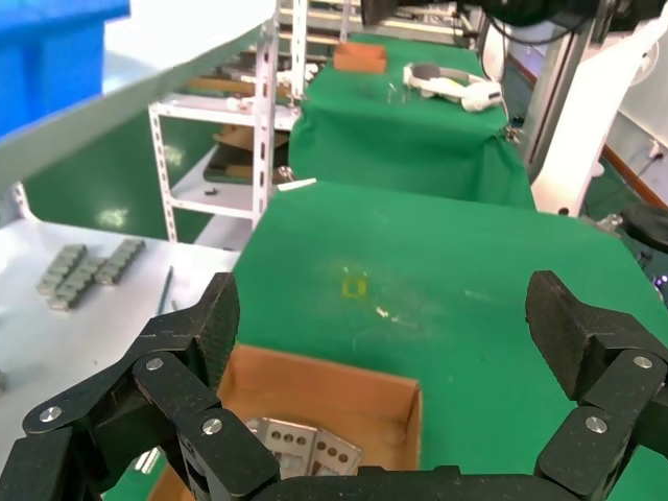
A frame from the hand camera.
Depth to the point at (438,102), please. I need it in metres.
Approximately 1.320m.
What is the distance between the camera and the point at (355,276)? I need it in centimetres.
Approximately 61.8cm.
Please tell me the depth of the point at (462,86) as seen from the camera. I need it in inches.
Approximately 55.3in.
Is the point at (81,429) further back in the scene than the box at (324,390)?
No.
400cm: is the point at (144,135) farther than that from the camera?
No.
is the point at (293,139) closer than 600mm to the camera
No.
